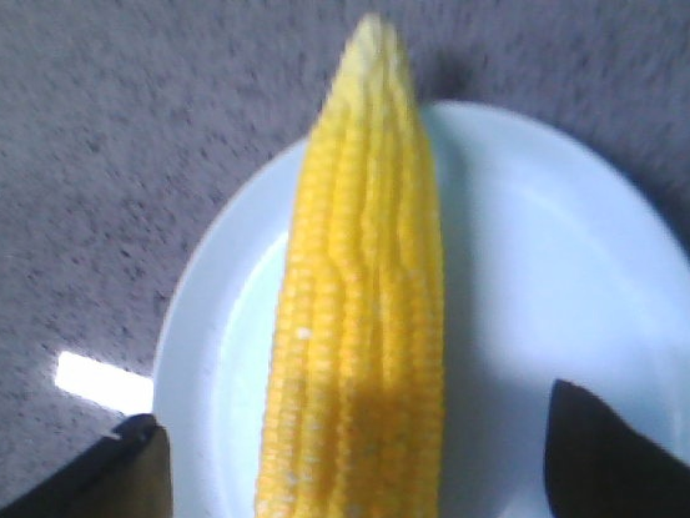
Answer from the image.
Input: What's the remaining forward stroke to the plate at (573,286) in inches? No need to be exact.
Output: In the pointing direction, the distance still to close between the jaws and the plate is 2 inches.
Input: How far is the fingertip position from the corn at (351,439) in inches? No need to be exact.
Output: From the end effector fingertips to the corn it is 1 inch.
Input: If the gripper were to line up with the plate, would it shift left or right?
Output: To reach the plate, the hand has to go right.
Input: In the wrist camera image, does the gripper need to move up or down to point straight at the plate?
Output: Aiming the end effector at the plate requires, in the camera image, a move up.
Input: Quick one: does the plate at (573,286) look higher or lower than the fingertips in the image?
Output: In the image, the plate at (573,286) appears higher than the fingertips.
